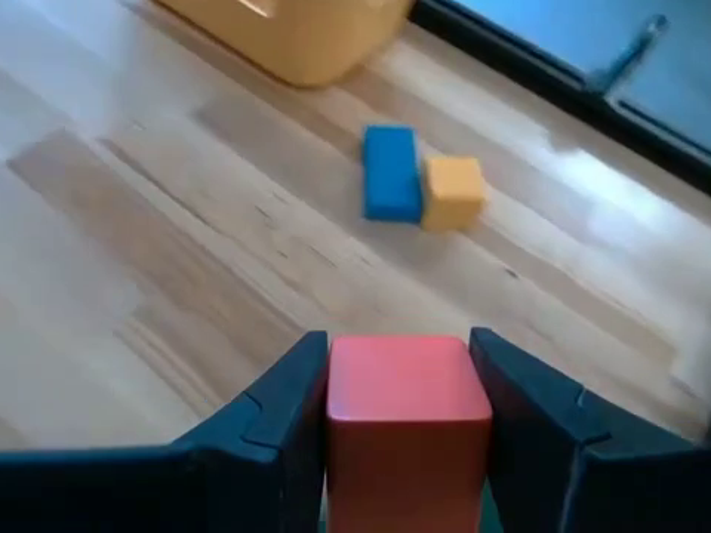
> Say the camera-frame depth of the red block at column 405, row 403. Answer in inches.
About 3 inches.
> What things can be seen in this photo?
A wooden surface, a few colored blocks, black gripper fingers, part of a yellow-orange object and a black-framed edge with a bluish panel.
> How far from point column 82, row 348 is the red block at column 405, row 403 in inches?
About 7 inches.
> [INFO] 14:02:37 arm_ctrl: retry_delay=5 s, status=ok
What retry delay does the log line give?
5 s
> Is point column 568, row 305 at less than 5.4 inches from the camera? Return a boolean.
False
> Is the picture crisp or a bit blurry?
A bit blurry
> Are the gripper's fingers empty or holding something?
Holding something
